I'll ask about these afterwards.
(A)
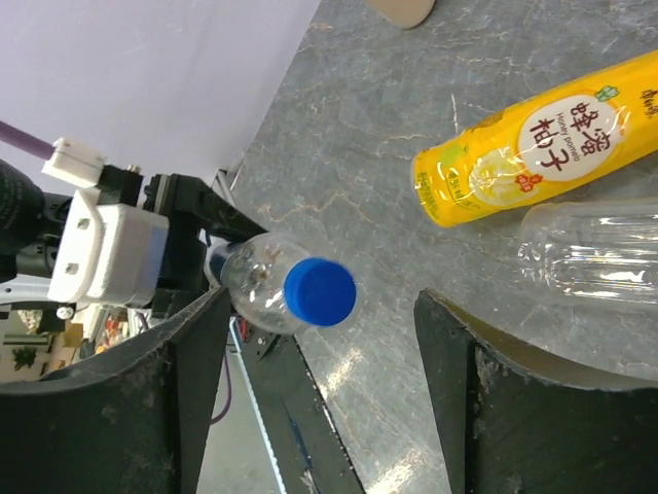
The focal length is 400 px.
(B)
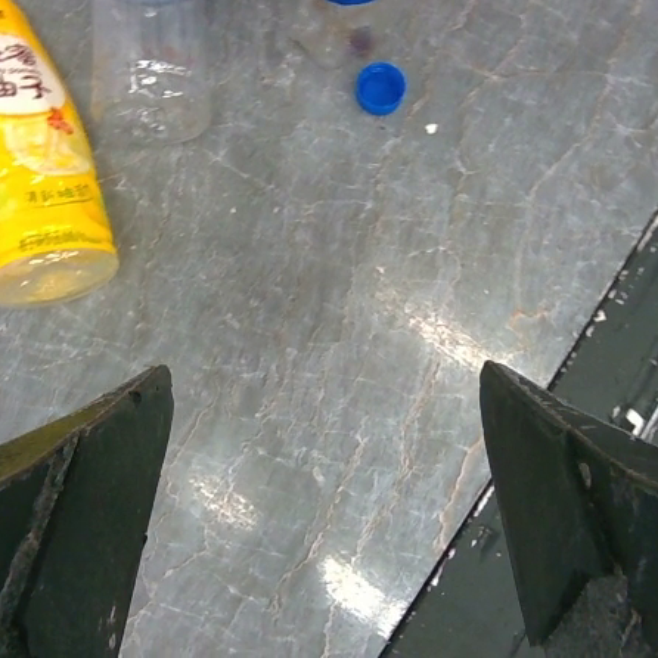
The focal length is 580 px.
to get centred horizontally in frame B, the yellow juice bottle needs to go right.
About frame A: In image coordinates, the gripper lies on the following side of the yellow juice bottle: left.
